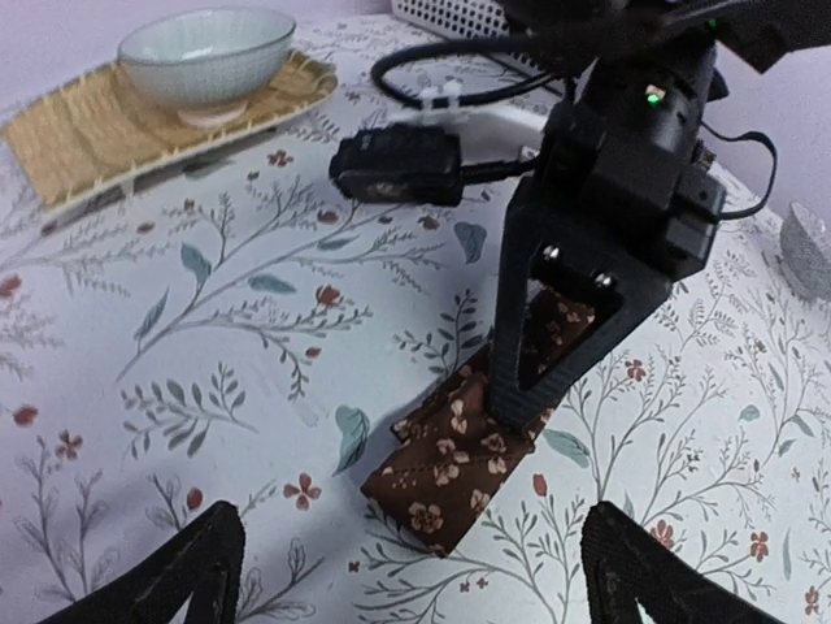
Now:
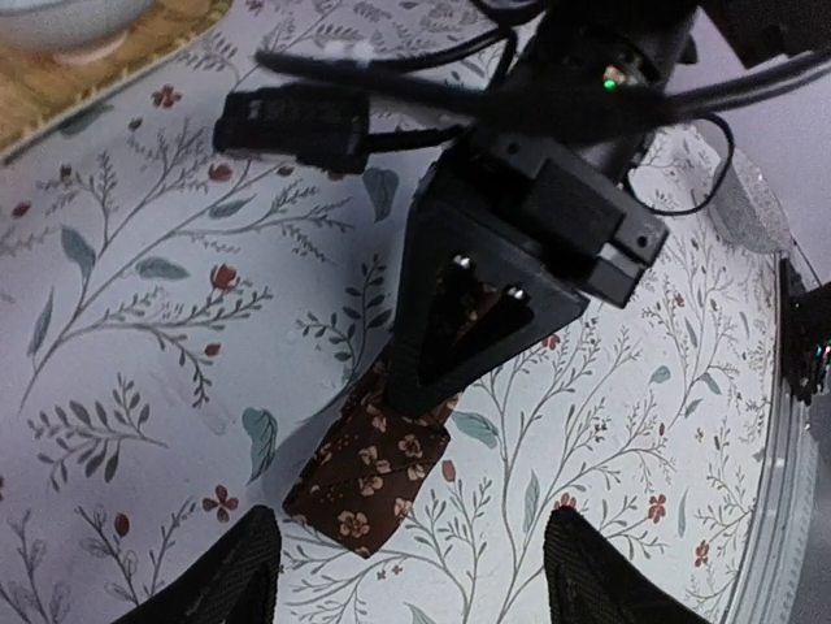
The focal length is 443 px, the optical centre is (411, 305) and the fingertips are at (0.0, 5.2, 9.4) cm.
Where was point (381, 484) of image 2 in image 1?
[457, 474]
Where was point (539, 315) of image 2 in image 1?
[628, 300]
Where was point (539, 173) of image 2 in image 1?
[603, 143]
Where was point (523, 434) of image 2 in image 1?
[615, 457]
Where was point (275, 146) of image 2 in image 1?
[383, 167]
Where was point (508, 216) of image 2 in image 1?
[587, 205]
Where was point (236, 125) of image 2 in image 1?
[351, 153]
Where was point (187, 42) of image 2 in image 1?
[301, 109]
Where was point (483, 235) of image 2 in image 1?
[568, 226]
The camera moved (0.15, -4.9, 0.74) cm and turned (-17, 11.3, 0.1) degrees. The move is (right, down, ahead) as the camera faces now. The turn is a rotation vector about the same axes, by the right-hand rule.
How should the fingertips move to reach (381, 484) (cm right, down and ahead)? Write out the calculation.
In image 1: (457, 474)
Lens distortion: small
Corrected for the turn = (457, 474) rotated by (17, -11.3, -0.1) degrees = (369, 335)
Parallax in y = 335 − 484 = -149 px
Pixels from centre = 335 − 305 = 30 px
Depth = (focal length × move down − pixels from centre × move ahead) ÷ parallax = (443 × (-4.9) − 30 × 0.74) ÷ (-149) = (-2170.7 − 22.2) ÷ (-149) = -2192.9 ÷ (-149) = 14.7 cm
Right of the camera ≈ -1.1 cm
Down from the camera ≈ 6.3 cm
From the fingertips = (right, down, depth) − fingertips = (-1.1, 6.3, 14.7) − (0.0, 5.2, 9.4) = (-1.1, 1.1, 5.3) cm
Would closing now pinch that exact spot? no
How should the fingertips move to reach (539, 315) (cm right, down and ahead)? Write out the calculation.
In image 1: (628, 300)
Lens distortion: large, but it mostly cancels out here
Corrected for the turn = (628, 300) rotated by (17, -11.3, -0.1) degrees = (535, 169)
Parallax in y = 169 − 315 = -146 px
Pixels from centre = 169 − 305 = -136 px
Depth = (focal length × move down − pixels from centre × move ahead) ÷ parallax = (443 × (-4.9) − (-136) × 0.74) ÷ (-146) = (-2170.7 − (-100.64)) ÷ (-146) = -2070.06 ÷ (-146) = 14.2 cm
Right of the camera = (x − centre x) × depth ÷ focal length = (539 − 411) × 14.2 ÷ 443 = 4.1 cm
Down from the camera = (y − centre y) × depth ÷ focal length = (315 − 305) × 14.2 ÷ 443 = 0.3 cm
From the fingertips = (right, down, depth) − fingertips = (4.1, 0.3, 14.2) − (0.0, 5.2, 9.4) = (4.1, -4.9, 4.8) cm
Would closing now pinch that exact spot? no
